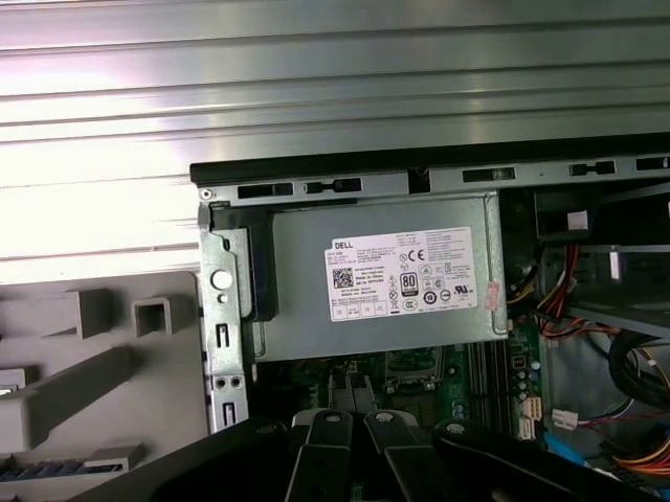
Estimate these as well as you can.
**Question:** Camera-to-socket located at (410,363) range? No need to be exact.
**Answer:** 36 cm

**Question:** I need the length of the power supply located at (387,277). No need to be exact.
**Answer:** 12 cm

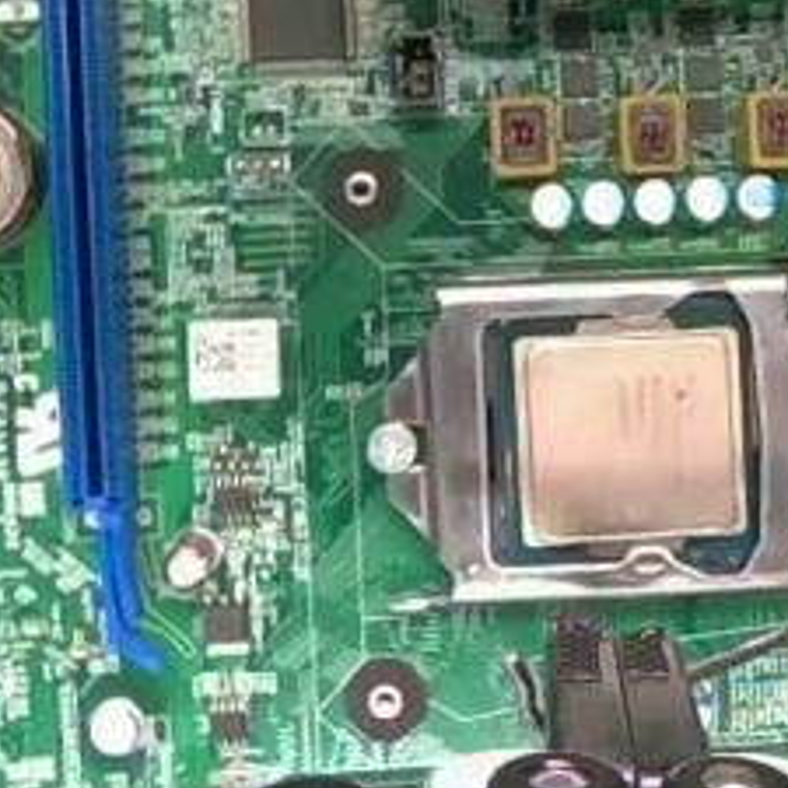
**Question:** Camera-to-cpu located at (635,439) range? No need to be exact.
**Answer:** 20 cm

